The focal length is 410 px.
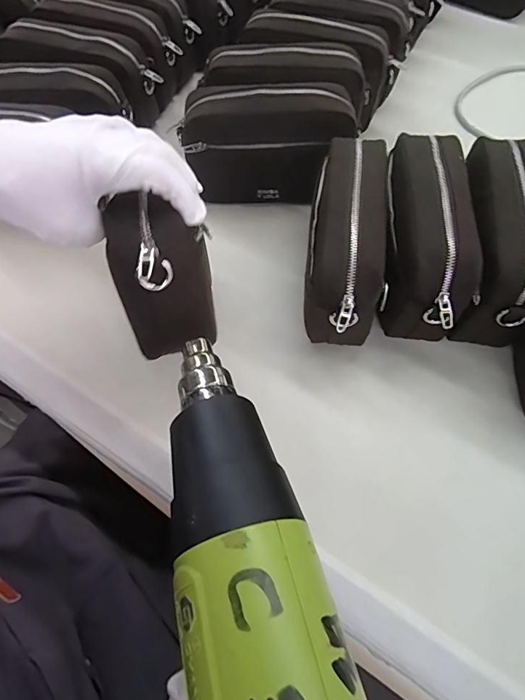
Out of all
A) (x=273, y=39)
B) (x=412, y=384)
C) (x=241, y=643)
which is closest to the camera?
(x=241, y=643)

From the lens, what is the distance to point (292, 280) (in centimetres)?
46.7

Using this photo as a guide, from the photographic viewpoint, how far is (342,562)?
0.350 metres

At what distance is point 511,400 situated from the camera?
1.324ft

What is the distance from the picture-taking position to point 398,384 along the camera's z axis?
0.424 meters

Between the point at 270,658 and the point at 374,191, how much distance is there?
33.6 centimetres

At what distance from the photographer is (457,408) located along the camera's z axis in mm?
412

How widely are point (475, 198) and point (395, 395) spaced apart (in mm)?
198

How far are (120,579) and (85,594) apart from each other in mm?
36

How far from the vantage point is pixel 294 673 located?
16.4 centimetres

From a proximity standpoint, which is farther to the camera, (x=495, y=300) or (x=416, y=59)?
(x=416, y=59)

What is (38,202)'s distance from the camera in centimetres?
24.0

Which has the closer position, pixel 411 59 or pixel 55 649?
pixel 55 649

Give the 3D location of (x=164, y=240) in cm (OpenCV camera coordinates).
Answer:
(-6.5, -7.3, 26.9)

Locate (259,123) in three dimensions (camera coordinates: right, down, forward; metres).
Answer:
(-0.003, -0.244, 0.432)

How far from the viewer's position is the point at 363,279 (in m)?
0.336

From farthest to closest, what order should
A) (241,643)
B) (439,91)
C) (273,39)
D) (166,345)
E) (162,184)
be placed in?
(439,91)
(273,39)
(166,345)
(162,184)
(241,643)

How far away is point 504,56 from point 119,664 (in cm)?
95.9

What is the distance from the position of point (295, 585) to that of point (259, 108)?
1.411 ft

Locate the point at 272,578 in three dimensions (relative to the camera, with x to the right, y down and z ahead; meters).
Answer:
(0.004, 0.097, 0.182)

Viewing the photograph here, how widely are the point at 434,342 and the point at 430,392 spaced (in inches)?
2.03

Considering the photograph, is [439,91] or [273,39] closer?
[273,39]

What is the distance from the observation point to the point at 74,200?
0.812 feet
